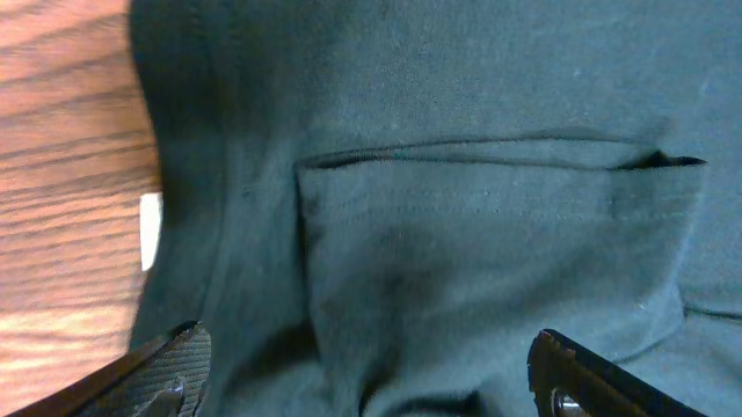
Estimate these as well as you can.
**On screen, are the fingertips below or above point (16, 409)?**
Above.

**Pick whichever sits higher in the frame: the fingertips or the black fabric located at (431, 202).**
The black fabric located at (431, 202).

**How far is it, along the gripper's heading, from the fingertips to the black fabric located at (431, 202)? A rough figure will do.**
Approx. 6 cm.

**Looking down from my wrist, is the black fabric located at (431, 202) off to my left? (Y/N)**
N.

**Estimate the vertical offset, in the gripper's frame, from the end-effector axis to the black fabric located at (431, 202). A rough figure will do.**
1 cm up.

